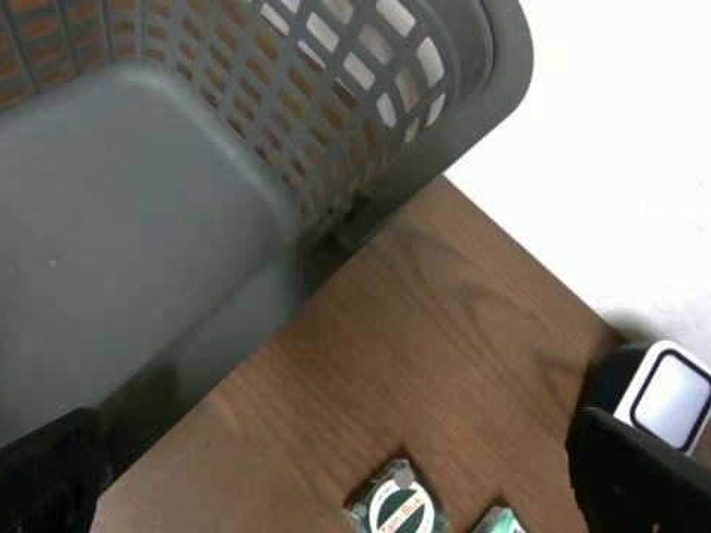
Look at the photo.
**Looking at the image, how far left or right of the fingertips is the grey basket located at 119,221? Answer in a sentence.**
Compared with the fingertips, the grey basket located at 119,221 sits off to the side by 0.165 meters left.

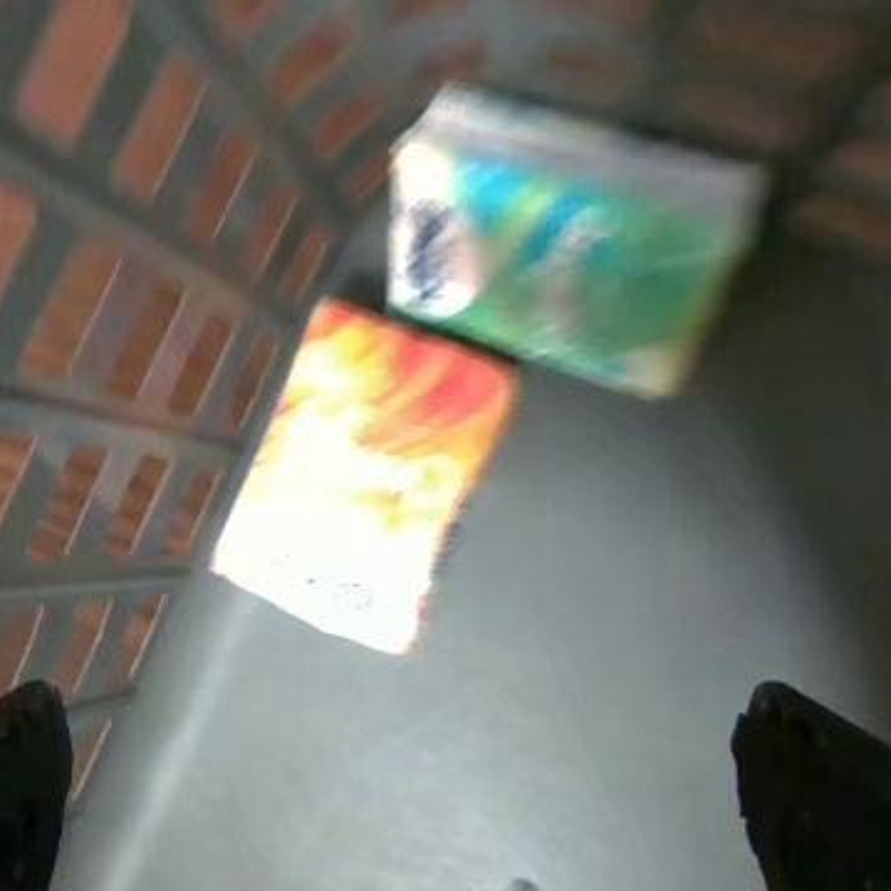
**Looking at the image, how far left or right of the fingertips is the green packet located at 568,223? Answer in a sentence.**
Compared with the fingertips, the green packet located at 568,223 sits off to the side by 0.037 meters right.

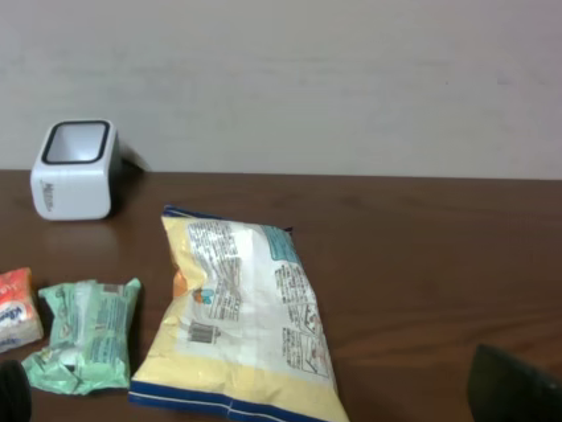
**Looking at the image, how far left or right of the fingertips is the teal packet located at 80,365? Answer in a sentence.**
Compared with the fingertips, the teal packet located at 80,365 sits off to the side by 0.104 meters left.

